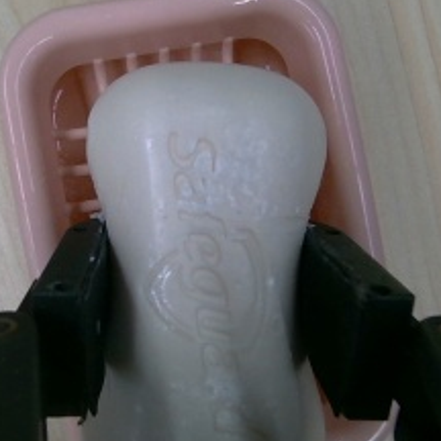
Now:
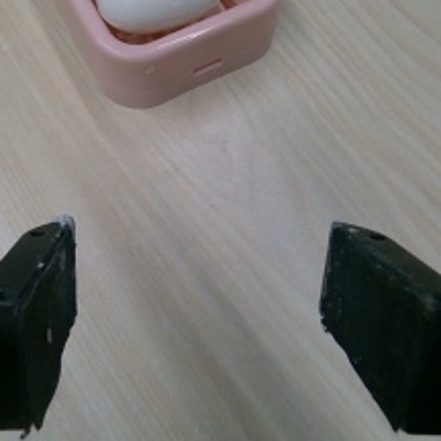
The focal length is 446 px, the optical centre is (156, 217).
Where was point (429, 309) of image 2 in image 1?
on the gripper
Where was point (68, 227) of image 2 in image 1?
on the gripper
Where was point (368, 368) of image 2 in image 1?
on the gripper
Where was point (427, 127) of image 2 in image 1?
out of view
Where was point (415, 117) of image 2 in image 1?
out of view
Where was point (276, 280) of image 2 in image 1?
out of view
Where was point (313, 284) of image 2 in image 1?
out of view
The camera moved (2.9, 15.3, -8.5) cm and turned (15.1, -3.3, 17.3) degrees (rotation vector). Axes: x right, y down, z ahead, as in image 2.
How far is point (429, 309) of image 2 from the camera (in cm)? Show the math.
Same point in image 1: it moves with the camera, so can't triangulate
Estimated depth ≈ 6.7 cm
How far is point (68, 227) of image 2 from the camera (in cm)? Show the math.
Same point in image 1: it moves with the camera, so can't triangulate
Estimated depth ≈ 9.5 cm
